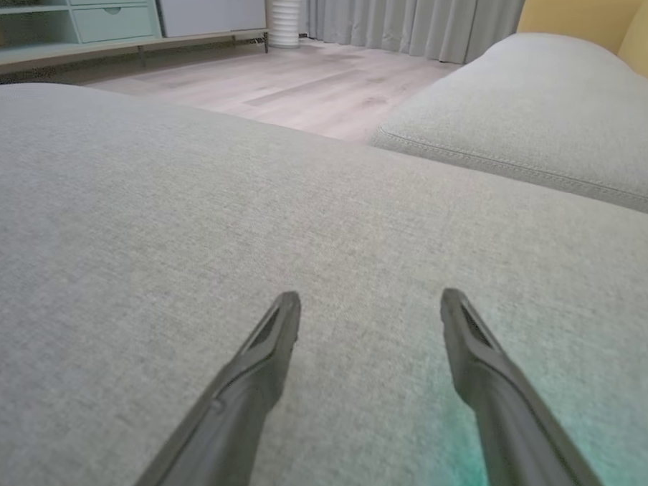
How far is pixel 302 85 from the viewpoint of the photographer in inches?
81.30

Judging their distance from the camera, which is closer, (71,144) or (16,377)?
(16,377)

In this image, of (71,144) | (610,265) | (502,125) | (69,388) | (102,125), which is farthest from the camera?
(502,125)

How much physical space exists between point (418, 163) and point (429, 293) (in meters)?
0.16

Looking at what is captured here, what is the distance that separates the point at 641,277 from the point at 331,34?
13.108ft

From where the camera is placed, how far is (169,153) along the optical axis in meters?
0.24

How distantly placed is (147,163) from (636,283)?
0.27 meters

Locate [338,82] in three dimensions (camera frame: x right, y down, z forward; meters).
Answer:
(0.095, -0.965, 2.213)

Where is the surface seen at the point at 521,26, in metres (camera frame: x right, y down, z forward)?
(1.239, -1.365, 2.174)

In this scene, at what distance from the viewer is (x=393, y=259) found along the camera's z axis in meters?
0.15

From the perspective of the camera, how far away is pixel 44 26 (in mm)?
1781

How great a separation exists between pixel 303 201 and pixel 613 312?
148 millimetres

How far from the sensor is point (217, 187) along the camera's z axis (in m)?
0.20

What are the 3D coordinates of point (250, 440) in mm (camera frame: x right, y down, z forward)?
(-15, 40, 71)

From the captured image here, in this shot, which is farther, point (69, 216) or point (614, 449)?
point (69, 216)

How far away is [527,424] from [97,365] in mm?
114

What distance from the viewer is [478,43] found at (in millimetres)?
2994

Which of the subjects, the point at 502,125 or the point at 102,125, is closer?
the point at 102,125

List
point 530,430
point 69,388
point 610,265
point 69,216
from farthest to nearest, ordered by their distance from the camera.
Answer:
1. point 69,216
2. point 610,265
3. point 69,388
4. point 530,430

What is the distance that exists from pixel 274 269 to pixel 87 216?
0.10 meters

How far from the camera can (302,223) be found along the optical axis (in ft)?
0.56

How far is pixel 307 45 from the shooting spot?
3329 millimetres

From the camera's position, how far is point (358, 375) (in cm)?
10.2
